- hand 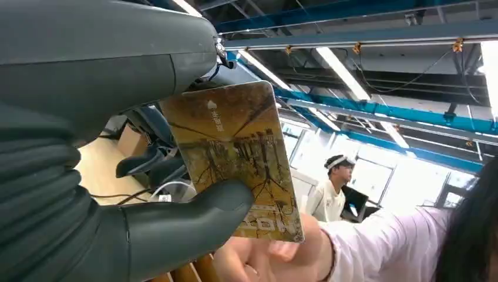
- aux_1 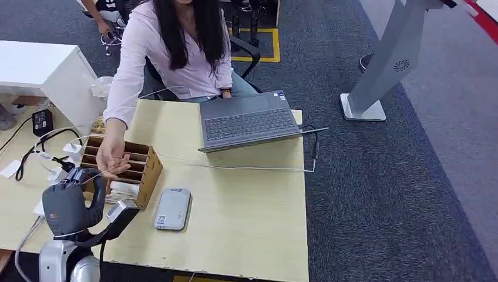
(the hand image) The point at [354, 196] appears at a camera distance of 2.87 m.
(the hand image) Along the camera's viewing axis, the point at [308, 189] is 0.64 m out.
